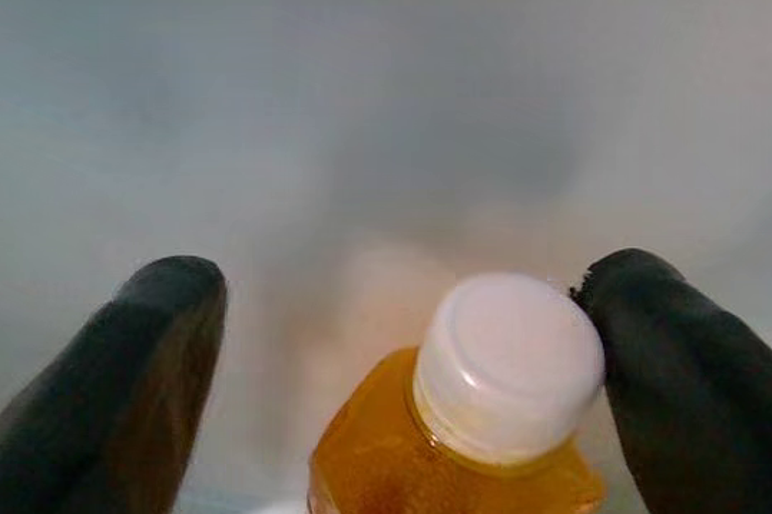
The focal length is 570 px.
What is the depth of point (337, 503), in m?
0.097
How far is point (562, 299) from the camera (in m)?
0.089
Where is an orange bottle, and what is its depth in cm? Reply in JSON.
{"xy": [459, 500], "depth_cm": 9.0}
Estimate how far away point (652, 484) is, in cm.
7.8
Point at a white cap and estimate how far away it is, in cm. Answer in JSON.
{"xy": [507, 367], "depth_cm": 8.0}
